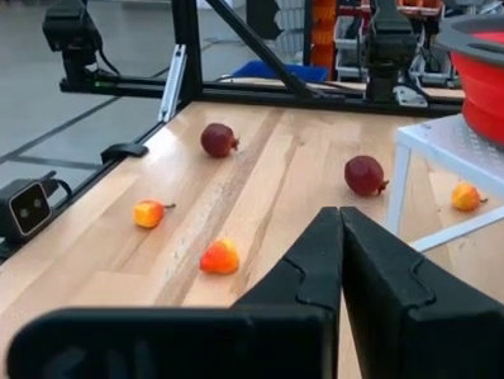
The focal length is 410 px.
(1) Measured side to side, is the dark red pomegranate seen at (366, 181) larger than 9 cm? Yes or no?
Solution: No
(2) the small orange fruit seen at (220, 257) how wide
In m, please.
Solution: About 0.031 m, judging by the image.
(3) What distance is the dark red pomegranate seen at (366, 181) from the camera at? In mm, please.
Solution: Somewhere near 485 mm.
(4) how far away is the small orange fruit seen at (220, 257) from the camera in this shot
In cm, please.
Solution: That's 36.9 cm.
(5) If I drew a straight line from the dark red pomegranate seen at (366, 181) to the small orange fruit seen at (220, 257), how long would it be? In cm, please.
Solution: My estimate is 20.0 cm.
